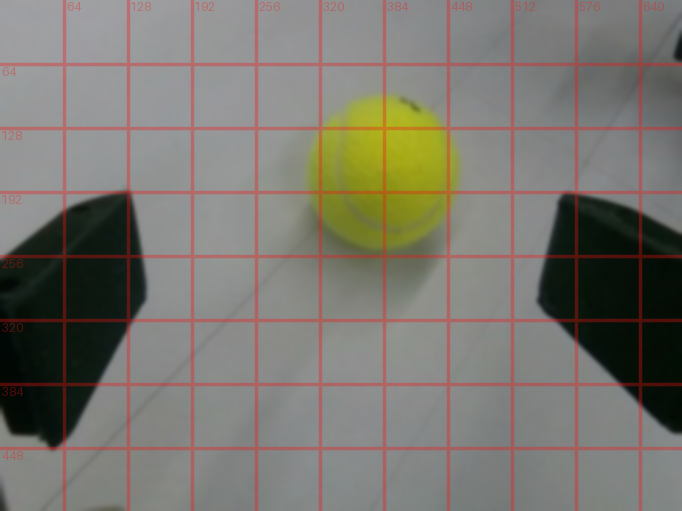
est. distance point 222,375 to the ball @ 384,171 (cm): 10.5
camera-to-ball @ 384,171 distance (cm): 17.8
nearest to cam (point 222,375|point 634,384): point 634,384
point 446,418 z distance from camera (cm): 19.6
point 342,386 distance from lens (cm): 19.5
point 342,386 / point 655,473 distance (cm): 13.7
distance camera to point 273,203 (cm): 23.3
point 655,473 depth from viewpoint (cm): 20.1
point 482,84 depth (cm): 30.6
